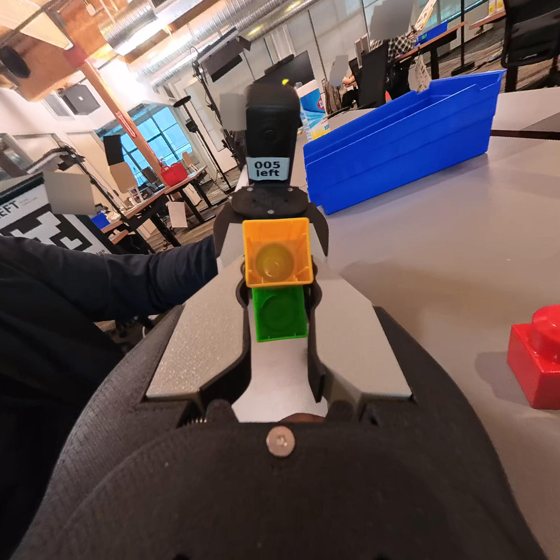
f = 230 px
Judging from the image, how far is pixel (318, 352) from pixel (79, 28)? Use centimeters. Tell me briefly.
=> Close to 594.9 cm.
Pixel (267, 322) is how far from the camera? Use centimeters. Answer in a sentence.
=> That's 12.2 cm.
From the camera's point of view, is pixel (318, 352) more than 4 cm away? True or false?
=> true
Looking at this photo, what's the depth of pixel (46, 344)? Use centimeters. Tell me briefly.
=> Maybe 31.7 cm.
